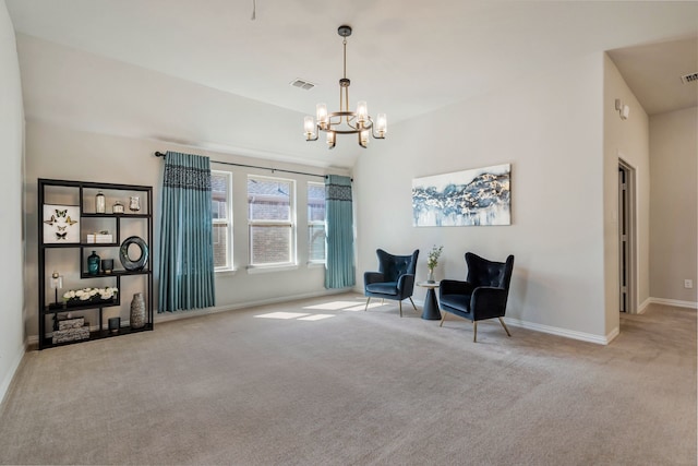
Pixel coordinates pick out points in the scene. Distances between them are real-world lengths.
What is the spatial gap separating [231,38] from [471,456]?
380 cm

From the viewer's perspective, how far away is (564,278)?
4031 millimetres

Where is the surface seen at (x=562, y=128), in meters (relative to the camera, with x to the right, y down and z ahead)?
(2.48, -1.22, 4.03)

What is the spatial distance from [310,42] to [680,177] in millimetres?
5956

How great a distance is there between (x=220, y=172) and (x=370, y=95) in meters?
2.62

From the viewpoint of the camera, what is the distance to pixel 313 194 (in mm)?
6676

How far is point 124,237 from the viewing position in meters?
4.58

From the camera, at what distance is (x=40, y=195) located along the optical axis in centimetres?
375

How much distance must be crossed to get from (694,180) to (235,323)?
7.10 m

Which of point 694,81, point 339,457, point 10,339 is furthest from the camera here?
point 694,81

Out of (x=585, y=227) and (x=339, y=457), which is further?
(x=585, y=227)

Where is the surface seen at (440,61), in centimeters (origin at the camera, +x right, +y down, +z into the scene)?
(100, -187, 379)

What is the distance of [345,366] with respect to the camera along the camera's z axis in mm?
3211

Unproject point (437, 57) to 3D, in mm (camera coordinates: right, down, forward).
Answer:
(944, -1864, 3680)

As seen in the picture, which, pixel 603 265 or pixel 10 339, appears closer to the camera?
pixel 10 339

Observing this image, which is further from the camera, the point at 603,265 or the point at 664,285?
the point at 664,285

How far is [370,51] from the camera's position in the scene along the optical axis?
11.6ft

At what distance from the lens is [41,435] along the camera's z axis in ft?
6.95

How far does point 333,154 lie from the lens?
6512 mm

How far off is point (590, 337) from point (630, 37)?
3079 millimetres

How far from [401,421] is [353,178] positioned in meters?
5.26

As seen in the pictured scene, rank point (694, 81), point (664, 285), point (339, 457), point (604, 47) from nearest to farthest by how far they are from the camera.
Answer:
point (339, 457) < point (604, 47) < point (694, 81) < point (664, 285)

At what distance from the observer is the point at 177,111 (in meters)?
4.59
